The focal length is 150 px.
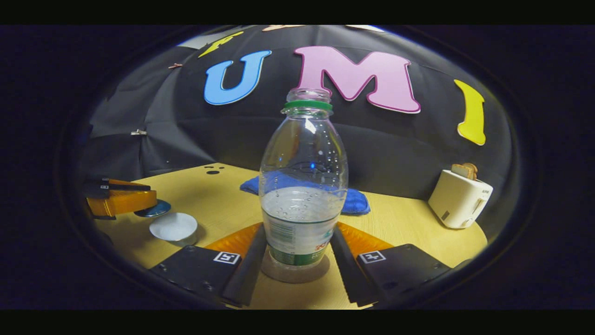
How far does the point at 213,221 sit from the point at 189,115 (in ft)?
1.70

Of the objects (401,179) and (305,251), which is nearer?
(305,251)

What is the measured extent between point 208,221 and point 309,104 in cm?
29.7

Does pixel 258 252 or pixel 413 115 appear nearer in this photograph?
pixel 258 252

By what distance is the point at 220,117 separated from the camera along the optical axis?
19.62 inches

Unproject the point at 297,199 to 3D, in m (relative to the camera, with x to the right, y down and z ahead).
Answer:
(-0.001, 0.021, 0.094)

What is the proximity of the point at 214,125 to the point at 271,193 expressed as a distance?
0.57 metres

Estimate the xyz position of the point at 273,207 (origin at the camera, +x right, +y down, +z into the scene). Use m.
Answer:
(-0.017, 0.029, 0.099)

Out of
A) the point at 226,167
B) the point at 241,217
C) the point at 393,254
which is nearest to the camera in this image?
the point at 393,254

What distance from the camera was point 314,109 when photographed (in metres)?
0.09

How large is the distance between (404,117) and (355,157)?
224mm

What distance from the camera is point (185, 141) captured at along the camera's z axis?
1.610 feet

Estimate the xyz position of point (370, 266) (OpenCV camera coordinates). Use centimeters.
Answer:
(4.1, 6.1, 6.0)

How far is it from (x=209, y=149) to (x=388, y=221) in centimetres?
69.5

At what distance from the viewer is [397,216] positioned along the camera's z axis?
12.64 inches

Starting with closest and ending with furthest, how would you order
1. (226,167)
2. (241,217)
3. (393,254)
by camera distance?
(393,254) → (241,217) → (226,167)

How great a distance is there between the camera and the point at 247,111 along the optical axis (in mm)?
486

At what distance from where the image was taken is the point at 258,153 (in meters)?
0.55

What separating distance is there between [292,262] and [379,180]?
449 mm

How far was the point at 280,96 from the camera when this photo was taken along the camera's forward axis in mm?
432

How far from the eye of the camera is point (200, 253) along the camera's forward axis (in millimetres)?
64

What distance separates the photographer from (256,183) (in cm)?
41.4

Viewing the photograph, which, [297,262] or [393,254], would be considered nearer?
[393,254]
